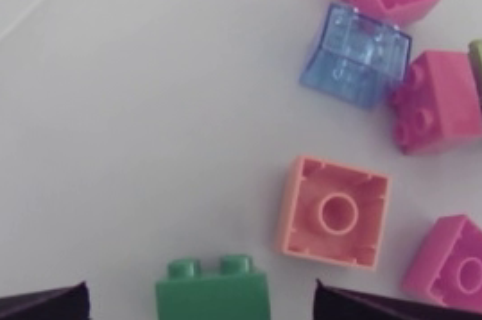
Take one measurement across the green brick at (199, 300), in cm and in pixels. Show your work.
Real size ~ 2.9 cm
Edge pixels: (157, 304), (268, 294)
Size in the image = sqrt((268 - 157)**2 + (304 - 294)**2) = 111 px
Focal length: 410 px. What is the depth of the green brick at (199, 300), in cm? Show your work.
Depth = focal length * real size / size in the image = 410 * 2.9 / 111 = 10.7 cm
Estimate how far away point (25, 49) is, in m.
0.152
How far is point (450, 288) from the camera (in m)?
0.120
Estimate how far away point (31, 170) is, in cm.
14.6
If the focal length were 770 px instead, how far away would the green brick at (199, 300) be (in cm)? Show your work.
Depth = focal length * real size / size in the image = 770 * 2.9 / 111 = 20.1 cm
